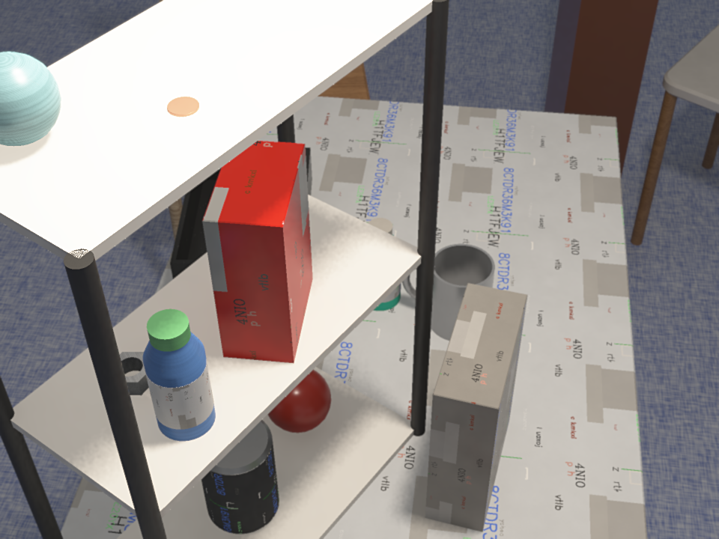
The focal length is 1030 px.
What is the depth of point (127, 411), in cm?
64.8
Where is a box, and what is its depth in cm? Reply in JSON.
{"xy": [261, 251], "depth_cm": 76.6}
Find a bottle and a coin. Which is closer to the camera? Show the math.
Bottle: at (178, 377), depth ≈ 74.4 cm
Coin: at (183, 106), depth ≈ 66.5 cm
Comparison: 66.5 < 74.4
Closer to the camera: coin
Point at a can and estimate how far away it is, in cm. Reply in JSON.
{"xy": [244, 484], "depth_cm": 97.1}
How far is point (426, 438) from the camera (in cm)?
112.7
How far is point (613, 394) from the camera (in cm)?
116.9
